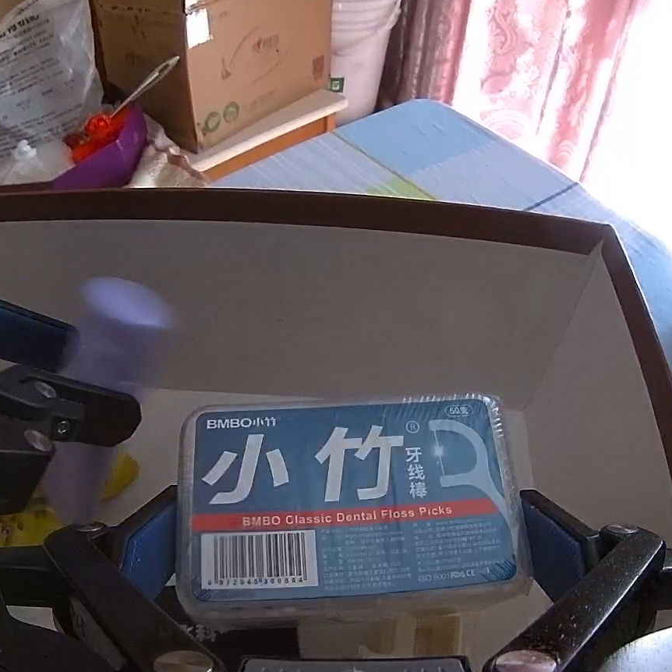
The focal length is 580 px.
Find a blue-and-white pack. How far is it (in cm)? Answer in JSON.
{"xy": [309, 509], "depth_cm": 10.4}
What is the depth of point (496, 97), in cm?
135.4
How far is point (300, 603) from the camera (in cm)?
9.5
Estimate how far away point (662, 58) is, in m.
1.02
